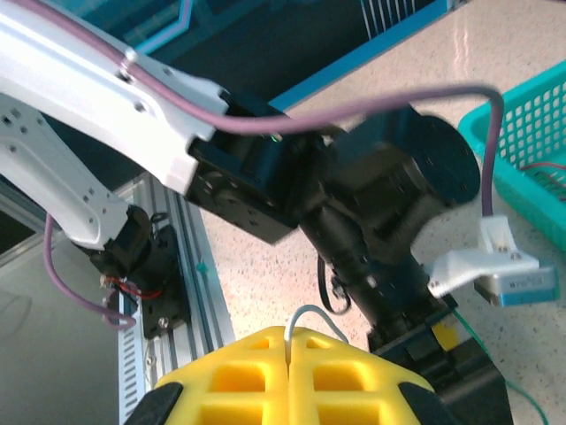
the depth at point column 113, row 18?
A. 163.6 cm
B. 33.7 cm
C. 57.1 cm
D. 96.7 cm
C
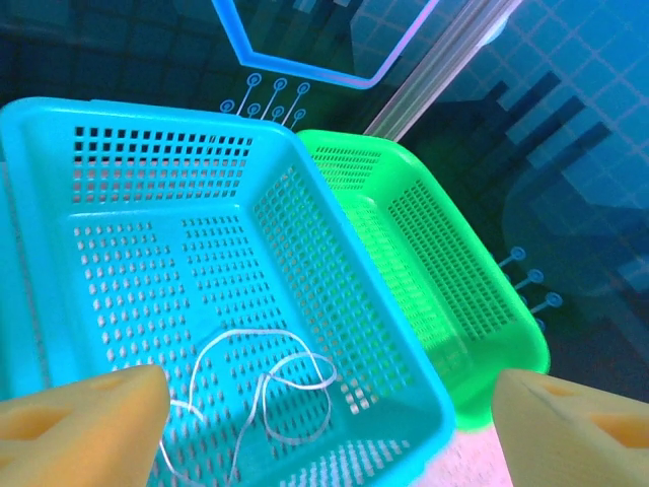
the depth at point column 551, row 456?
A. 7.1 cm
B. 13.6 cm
A
